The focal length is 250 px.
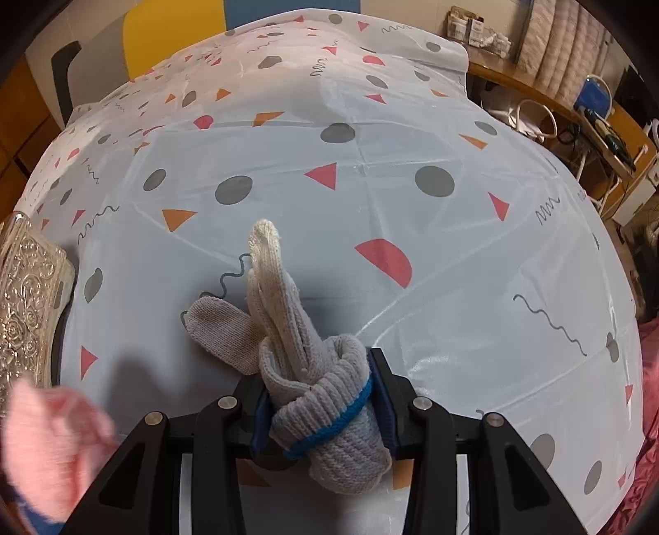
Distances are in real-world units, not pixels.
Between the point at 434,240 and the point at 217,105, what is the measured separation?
0.29 m

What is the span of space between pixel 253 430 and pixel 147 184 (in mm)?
241

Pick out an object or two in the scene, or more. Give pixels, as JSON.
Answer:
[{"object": "embossed silver tray", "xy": [29, 305]}, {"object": "wooden desk", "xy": [577, 111]}, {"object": "pink cloth", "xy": [50, 436]}]

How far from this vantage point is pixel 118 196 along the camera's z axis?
0.612ft

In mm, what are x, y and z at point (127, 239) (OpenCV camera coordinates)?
(-167, -40, 164)

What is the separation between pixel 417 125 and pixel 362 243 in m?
0.16

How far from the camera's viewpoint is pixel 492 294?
0.444ft

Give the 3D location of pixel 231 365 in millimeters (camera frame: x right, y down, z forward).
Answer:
(-46, 39, 116)

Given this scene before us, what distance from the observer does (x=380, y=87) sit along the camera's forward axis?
229 mm

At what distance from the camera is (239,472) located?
10.0cm

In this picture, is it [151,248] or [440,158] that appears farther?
[440,158]

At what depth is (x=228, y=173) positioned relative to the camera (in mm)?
184

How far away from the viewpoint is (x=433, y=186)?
0.17m

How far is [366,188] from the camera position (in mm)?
170

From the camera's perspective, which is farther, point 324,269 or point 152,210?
point 152,210

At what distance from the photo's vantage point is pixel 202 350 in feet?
0.42

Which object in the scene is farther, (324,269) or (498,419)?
(324,269)

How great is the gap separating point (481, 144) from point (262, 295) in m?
0.27
